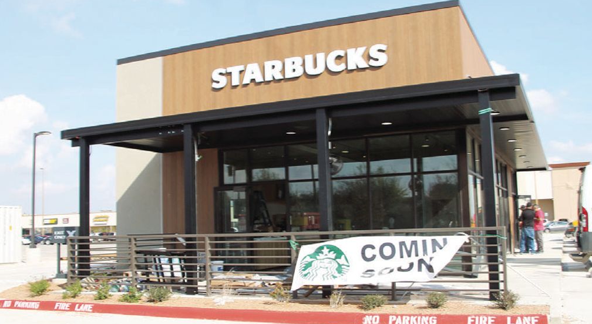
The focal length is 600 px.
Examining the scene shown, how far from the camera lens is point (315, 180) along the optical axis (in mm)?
15273

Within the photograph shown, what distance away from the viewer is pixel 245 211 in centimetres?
1605

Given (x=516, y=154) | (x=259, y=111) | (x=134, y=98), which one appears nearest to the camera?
(x=259, y=111)

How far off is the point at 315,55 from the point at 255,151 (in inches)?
126

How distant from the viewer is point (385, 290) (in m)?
10.5

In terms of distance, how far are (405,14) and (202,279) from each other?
285 inches

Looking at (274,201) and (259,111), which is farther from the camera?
(274,201)

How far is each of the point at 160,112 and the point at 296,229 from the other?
5030mm

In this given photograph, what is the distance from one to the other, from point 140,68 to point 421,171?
332 inches

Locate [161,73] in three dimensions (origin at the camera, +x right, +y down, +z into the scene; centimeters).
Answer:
(-373, -246, 1666)

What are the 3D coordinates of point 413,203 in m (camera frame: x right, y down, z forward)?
(2.69, 0.95, 13.75)

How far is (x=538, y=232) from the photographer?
21193 mm

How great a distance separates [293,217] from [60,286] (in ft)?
19.1

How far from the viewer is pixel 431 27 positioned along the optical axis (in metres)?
13.2

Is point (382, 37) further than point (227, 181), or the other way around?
point (227, 181)

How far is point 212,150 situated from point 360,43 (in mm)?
5174

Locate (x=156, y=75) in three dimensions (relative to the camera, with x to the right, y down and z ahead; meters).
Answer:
(-3.88, -2.41, 16.74)

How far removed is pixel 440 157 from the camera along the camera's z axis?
13747 mm

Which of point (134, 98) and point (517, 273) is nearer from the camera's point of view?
point (517, 273)

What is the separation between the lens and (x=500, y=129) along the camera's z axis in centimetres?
1481

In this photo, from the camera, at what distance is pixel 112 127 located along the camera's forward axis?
1358cm

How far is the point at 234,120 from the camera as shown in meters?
12.3

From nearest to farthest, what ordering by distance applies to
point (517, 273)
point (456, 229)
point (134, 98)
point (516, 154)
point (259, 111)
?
point (456, 229)
point (259, 111)
point (517, 273)
point (134, 98)
point (516, 154)
